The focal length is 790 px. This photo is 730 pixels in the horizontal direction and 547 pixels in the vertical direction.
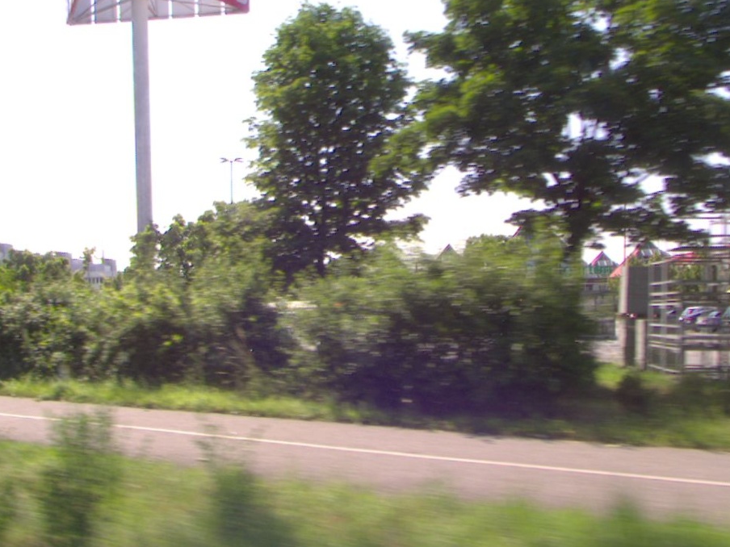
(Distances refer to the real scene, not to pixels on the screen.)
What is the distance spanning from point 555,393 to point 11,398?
9815 mm

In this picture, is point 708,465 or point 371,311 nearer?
point 708,465

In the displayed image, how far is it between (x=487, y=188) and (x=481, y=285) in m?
7.10

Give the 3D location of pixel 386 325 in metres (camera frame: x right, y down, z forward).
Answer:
(0.30, 0.73, 11.48)

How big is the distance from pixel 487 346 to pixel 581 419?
169 cm

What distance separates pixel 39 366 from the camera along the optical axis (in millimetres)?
15484

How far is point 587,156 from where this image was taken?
13.8m

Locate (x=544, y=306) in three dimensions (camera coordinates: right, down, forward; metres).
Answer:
(2.39, 0.43, 10.84)

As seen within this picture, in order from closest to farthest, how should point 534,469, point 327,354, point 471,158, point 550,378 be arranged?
point 534,469 → point 550,378 → point 327,354 → point 471,158

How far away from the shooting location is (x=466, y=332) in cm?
1114

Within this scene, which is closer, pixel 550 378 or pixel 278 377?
pixel 550 378

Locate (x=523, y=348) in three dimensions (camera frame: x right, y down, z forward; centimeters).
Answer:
(205, 94, 1045)

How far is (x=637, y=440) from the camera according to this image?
29.6 feet

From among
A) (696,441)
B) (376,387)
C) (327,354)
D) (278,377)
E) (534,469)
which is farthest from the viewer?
(278,377)

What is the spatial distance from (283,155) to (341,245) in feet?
9.31

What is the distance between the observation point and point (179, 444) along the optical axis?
29.4ft

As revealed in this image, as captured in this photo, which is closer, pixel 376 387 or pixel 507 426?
pixel 507 426

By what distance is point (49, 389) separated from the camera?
14.2 m

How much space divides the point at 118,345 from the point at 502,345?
758 centimetres

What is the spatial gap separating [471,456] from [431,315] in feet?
10.8

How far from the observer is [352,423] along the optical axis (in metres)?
10.8

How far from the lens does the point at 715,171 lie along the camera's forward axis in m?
12.9

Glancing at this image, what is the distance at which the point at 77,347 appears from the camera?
1603cm
